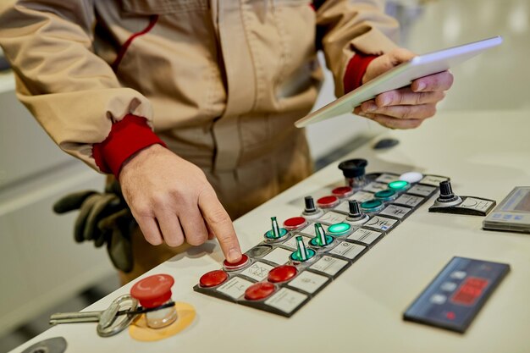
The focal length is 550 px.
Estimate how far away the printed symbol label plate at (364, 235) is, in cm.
64.6
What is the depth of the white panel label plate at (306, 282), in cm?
56.7
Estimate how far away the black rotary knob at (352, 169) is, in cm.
80.7
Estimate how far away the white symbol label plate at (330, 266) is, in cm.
59.3
